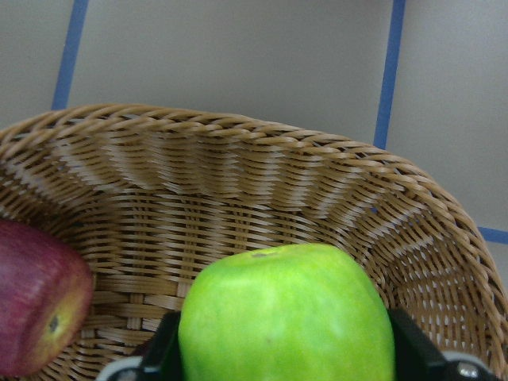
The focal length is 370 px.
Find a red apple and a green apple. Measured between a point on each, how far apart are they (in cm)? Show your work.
Red apple: at (46, 287), depth ≈ 18.1 cm
Green apple: at (286, 313), depth ≈ 12.2 cm
Difference across the image ≈ 11.3 cm
Depth difference = 18.1 - 12.2 = 5.9 cm
Straight-line distance = sqrt(difference across the image^2 + depth difference^2) = sqrt(11.3^2 + 5.9^2) = 12.7 cm
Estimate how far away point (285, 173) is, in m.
0.23
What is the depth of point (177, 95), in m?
0.27
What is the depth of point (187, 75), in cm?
26.9
